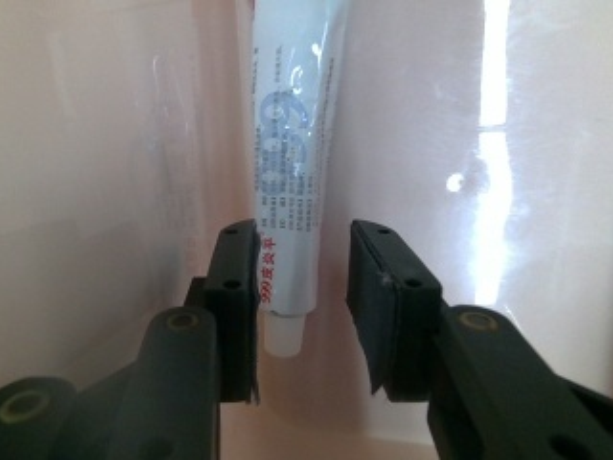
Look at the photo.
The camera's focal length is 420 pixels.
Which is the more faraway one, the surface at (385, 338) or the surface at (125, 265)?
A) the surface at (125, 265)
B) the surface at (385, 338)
A) the surface at (125, 265)
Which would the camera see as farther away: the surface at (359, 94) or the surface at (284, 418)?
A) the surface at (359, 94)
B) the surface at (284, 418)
B) the surface at (284, 418)
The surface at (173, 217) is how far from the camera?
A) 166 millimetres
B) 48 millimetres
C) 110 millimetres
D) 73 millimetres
A) 166 millimetres
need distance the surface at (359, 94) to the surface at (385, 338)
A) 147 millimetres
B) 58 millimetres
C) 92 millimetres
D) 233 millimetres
C) 92 millimetres
